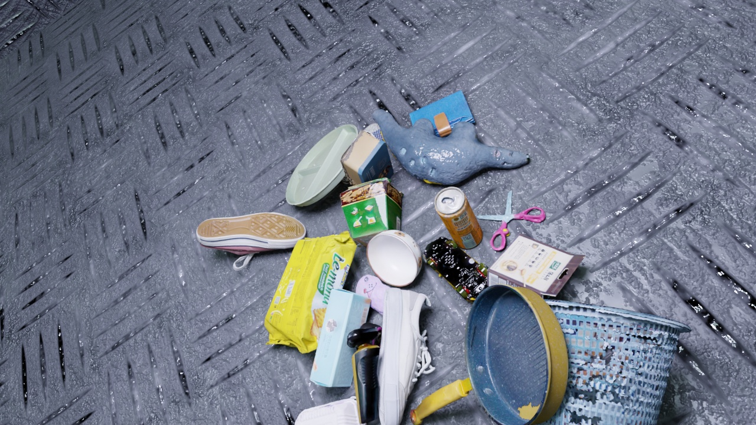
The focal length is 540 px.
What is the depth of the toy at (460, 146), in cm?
112.4
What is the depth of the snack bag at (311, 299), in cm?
107.9
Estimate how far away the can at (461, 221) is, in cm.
100.2
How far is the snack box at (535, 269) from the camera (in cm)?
92.8
